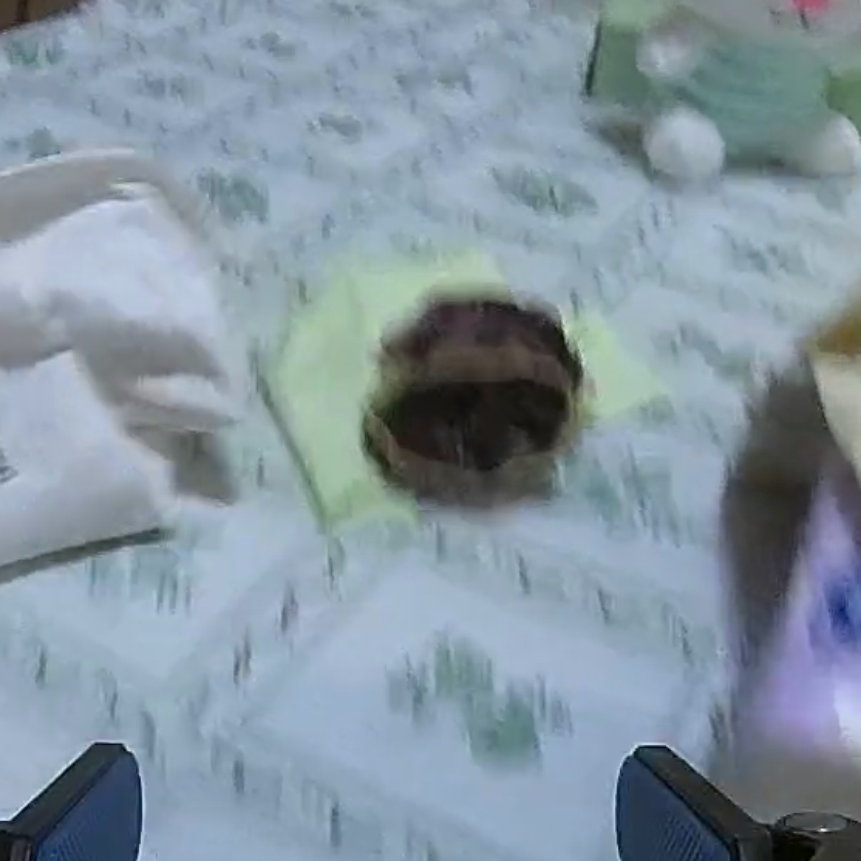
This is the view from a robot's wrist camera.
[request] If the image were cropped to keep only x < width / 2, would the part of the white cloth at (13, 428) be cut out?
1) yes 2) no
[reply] 2) no
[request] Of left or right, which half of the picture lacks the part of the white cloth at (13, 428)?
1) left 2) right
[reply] 2) right
